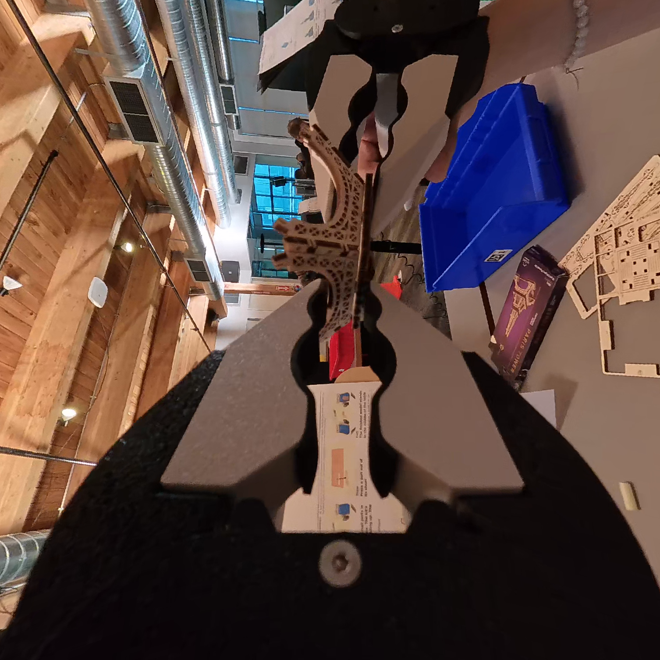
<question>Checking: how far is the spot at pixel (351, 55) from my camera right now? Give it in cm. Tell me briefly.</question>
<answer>Depth: 18.1 cm.</answer>
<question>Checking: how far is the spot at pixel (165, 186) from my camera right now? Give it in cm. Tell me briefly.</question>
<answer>Depth: 440.9 cm.</answer>
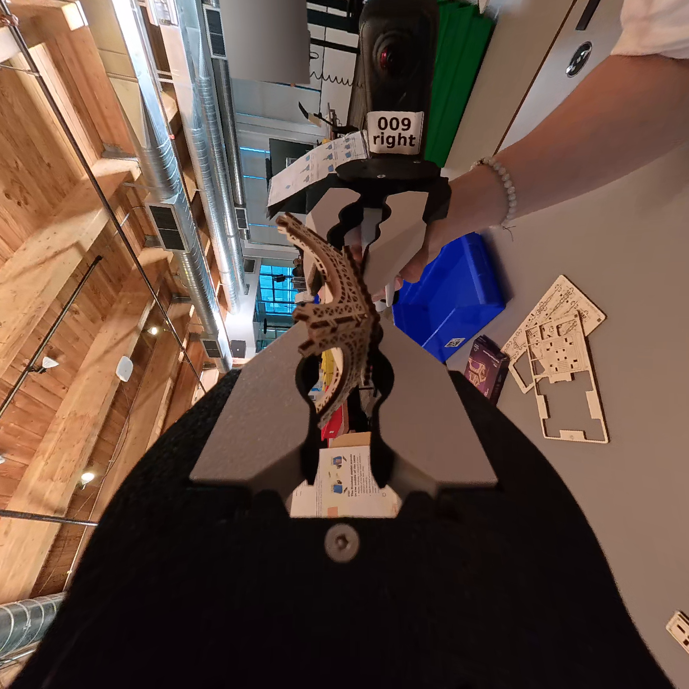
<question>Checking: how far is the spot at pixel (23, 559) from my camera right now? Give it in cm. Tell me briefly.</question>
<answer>Depth: 227.6 cm.</answer>
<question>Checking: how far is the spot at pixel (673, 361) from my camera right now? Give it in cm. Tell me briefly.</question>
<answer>Depth: 28.2 cm.</answer>
